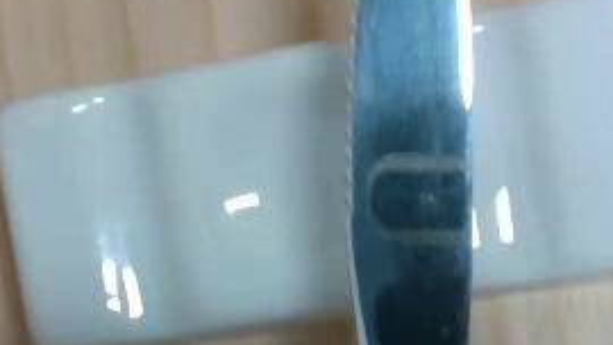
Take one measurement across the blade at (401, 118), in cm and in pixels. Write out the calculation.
True size ≈ 1.5 cm
Endpoints: (350, 118), (468, 118)
Size in pixels = 468 - 350 = 118 px
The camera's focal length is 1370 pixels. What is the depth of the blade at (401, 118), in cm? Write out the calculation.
Distance from the camera = focal length · true size / size in pixels = 1370 · 1.5 / 118 = 17.4 cm
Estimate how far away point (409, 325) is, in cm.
18.0
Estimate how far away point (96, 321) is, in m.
0.22
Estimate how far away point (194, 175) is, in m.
0.22
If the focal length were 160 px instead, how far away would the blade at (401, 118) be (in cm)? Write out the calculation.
Distance from the camera = focal length · true size / size in pixels = 160 · 1.5 / 118 = 2.0 cm
